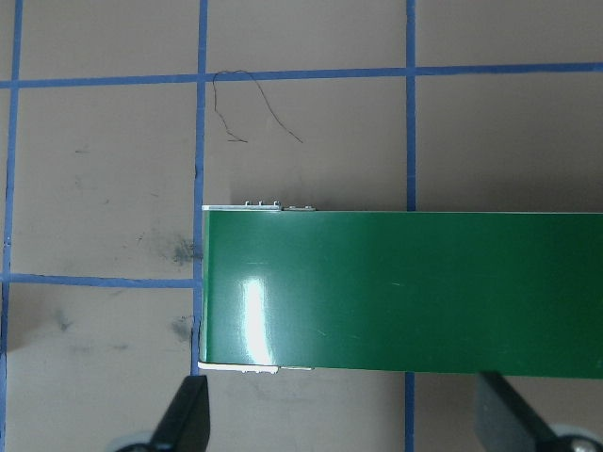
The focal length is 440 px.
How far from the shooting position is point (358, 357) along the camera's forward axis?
1.348 ft

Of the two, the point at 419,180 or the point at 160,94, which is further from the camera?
the point at 160,94

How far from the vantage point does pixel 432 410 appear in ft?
1.545

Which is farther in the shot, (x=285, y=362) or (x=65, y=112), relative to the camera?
(x=65, y=112)

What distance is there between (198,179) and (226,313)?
0.561ft

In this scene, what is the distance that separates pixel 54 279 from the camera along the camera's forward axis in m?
0.525

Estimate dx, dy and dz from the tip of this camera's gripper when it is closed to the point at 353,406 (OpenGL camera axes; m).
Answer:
(0.041, -0.141, -0.320)

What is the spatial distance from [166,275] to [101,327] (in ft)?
0.330

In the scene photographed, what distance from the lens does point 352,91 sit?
49.6 centimetres

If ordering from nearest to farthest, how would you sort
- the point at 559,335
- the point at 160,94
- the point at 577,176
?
the point at 559,335, the point at 577,176, the point at 160,94

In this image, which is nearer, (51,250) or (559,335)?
(559,335)

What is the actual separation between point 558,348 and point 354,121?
1.000 feet

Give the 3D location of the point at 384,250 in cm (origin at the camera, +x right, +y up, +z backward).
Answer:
(7.5, -2.5, -41.4)

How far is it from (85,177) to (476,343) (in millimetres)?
472

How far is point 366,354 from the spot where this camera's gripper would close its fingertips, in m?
0.262

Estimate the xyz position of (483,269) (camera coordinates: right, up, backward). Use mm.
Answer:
(165, -41, -404)

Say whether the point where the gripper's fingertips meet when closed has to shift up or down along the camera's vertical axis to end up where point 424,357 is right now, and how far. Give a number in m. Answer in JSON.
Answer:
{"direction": "down", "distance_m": 0.064}

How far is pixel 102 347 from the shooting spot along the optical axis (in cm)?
51.5

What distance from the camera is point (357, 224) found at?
0.418 m

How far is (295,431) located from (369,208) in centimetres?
26.3

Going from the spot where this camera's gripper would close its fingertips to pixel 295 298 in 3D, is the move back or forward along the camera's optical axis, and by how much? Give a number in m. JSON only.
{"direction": "forward", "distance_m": 0.260}

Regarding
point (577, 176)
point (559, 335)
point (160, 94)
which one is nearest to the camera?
point (559, 335)

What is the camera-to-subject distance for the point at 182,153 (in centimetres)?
51.5

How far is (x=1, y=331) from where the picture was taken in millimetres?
529

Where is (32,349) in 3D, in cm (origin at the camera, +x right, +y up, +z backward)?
(-33.0, -15.1, -52.4)

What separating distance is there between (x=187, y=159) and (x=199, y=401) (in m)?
0.417

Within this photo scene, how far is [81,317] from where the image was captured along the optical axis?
51.9 centimetres
